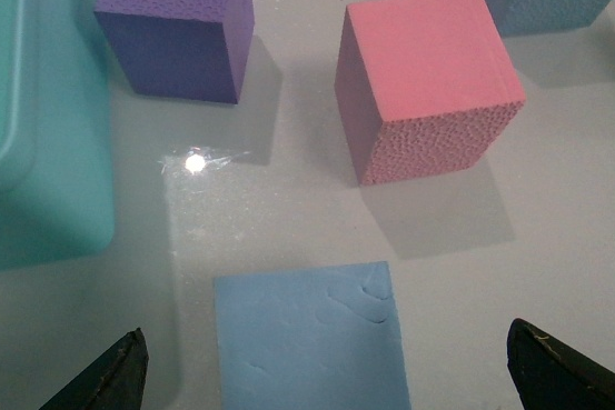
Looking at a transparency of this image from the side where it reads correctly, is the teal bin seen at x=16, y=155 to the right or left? left
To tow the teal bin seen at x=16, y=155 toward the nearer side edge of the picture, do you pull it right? no
